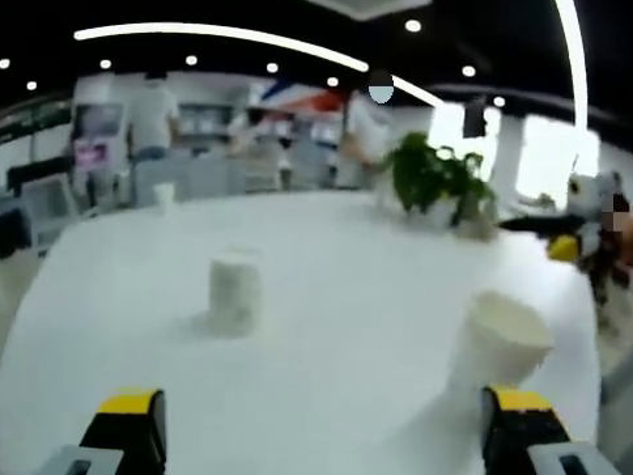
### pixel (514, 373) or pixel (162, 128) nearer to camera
Looks like pixel (514, 373).

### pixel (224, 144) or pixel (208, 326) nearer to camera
Looks like pixel (208, 326).

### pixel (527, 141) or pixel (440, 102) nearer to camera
Looks like pixel (527, 141).

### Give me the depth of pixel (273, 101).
It's roughly 509cm from the lens.

